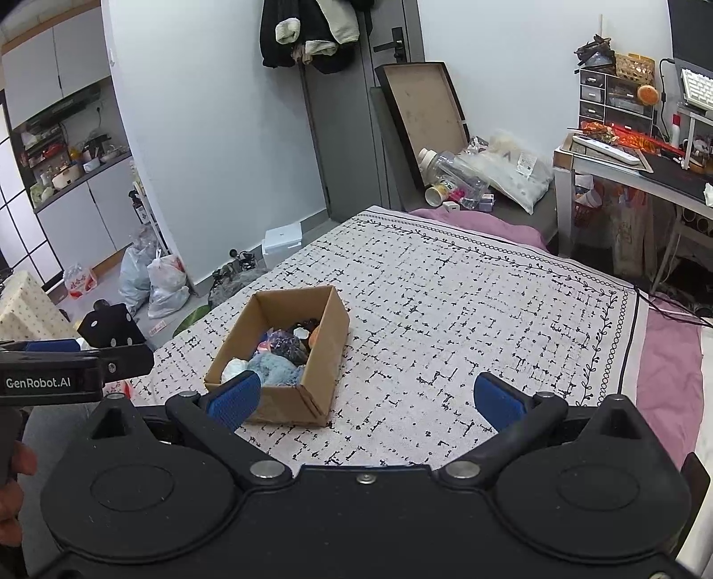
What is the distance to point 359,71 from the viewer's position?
124.5 cm

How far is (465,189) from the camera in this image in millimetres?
942

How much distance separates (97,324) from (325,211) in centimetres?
141.2

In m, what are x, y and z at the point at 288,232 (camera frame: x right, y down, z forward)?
(-0.387, -0.316, 1.637)

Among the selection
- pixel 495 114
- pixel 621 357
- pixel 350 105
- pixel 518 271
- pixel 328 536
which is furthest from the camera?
pixel 350 105

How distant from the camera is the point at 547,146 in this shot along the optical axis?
91.1 cm

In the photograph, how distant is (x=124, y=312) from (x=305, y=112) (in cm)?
137.1

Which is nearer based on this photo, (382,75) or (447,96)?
(382,75)

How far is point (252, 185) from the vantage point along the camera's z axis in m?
1.565

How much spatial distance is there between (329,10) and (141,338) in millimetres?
1650

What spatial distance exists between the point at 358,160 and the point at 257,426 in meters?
1.437

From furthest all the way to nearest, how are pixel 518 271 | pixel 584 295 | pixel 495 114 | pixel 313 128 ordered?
pixel 313 128 → pixel 495 114 → pixel 518 271 → pixel 584 295

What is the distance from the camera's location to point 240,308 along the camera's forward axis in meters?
0.663

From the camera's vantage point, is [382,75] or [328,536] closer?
[328,536]

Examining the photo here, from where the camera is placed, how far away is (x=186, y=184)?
132.2cm

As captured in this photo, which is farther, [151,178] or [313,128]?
[313,128]

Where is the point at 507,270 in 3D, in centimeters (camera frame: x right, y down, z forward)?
(28.0, -4.8, 61.5)

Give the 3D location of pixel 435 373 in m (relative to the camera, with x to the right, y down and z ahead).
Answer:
(0.099, 0.112, 0.457)

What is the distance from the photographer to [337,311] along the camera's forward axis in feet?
1.634

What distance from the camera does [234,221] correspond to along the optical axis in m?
1.567

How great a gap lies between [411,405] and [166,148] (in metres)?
1.465

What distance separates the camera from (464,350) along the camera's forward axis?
1.575 ft

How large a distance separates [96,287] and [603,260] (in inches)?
114.65
